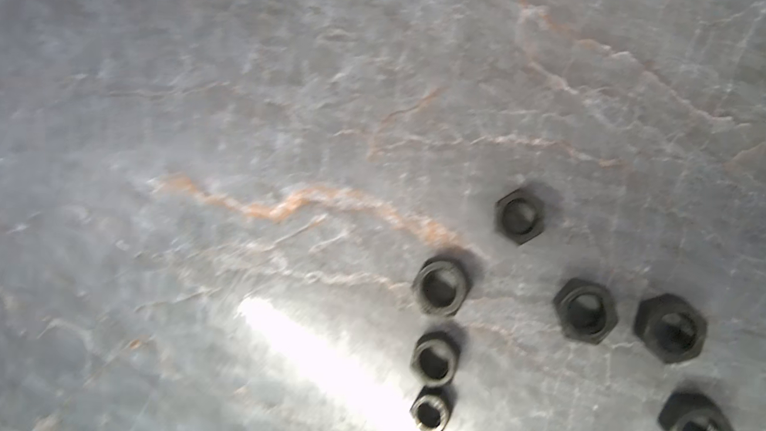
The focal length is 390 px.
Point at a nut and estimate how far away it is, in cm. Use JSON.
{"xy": [668, 322], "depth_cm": 16.4}
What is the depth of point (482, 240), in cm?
18.2
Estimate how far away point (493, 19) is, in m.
0.175
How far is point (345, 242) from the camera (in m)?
0.193
